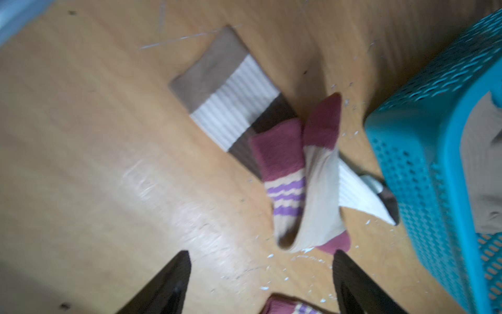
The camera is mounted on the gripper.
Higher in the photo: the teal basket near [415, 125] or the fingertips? the teal basket near [415, 125]
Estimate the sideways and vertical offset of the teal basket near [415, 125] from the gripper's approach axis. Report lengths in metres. 0.126 right, 0.047 up
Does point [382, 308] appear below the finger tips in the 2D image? yes
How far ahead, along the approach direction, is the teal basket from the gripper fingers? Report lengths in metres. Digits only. 0.071
